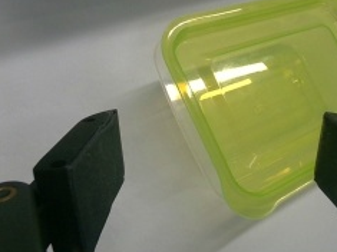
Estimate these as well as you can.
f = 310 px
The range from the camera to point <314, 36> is 20.3 centimetres.
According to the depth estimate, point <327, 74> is 20.0 centimetres from the camera.
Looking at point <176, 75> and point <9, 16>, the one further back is point <9, 16>.
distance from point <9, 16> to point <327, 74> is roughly 20.2 centimetres
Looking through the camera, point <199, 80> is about 16.9 centimetres away.
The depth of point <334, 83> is 20.0 centimetres.
